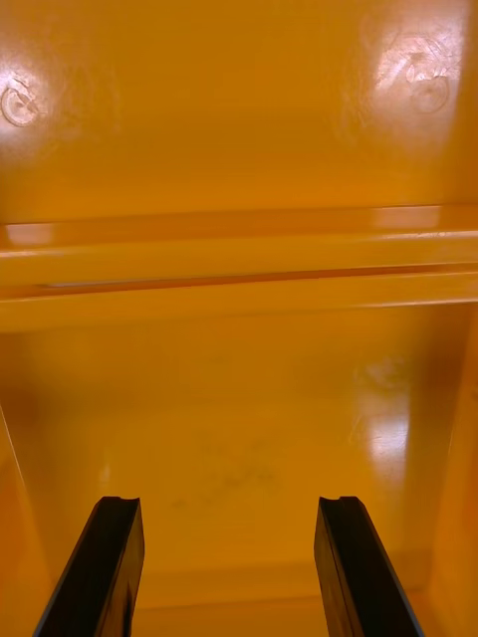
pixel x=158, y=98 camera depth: 20 centimeters
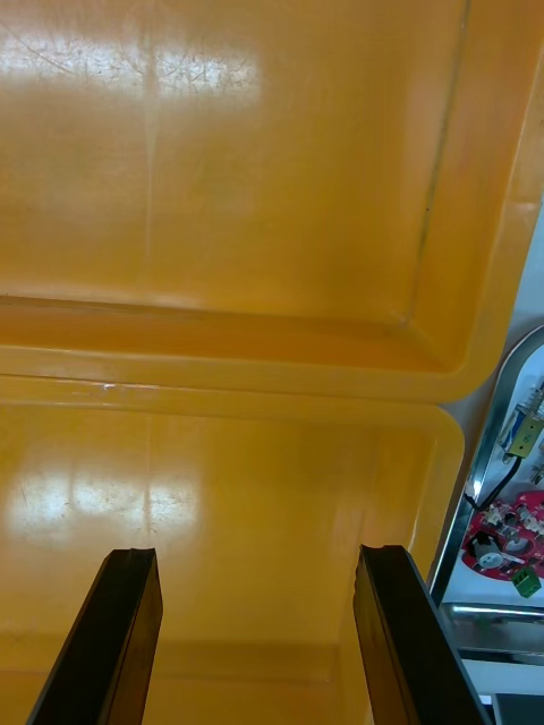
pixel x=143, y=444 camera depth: 29 centimeters
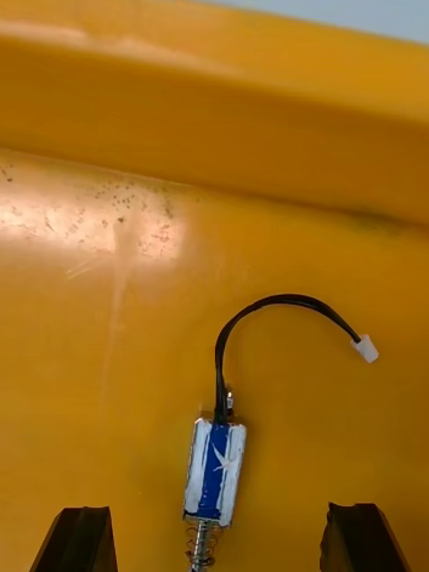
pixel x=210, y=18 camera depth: 9 centimeters
